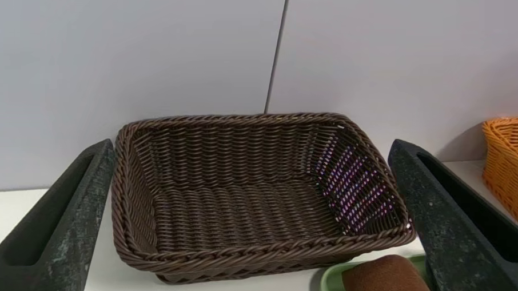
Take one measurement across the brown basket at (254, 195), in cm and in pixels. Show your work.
Real size ≈ 18.7 cm
Edges: (254, 115), (267, 273)
Size in pixels = √((267 - 254)² + (273 - 115)²) = 159 px
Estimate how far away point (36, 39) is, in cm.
36.0
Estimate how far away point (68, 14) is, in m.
0.349
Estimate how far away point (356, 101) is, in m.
0.482
